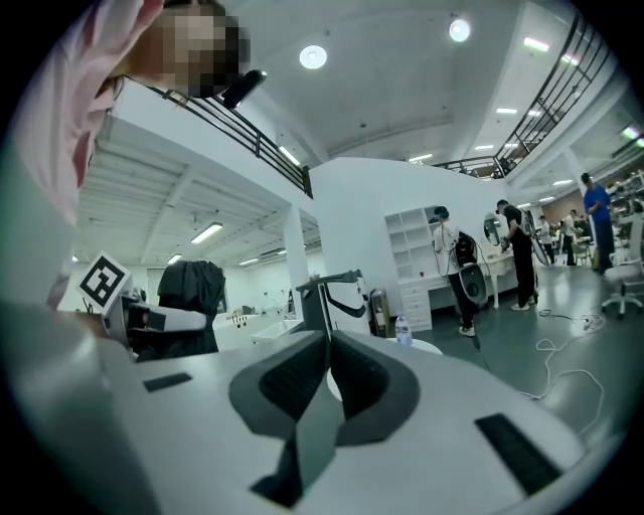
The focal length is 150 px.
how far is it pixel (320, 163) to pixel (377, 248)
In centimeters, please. 420.9 centimeters.
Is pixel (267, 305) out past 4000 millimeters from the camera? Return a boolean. True
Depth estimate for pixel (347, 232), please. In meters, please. 3.024 meters.
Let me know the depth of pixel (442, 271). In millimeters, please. 1915 millimeters.
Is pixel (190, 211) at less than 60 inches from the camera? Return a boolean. False
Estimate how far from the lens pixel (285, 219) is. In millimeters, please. 2475 millimeters.
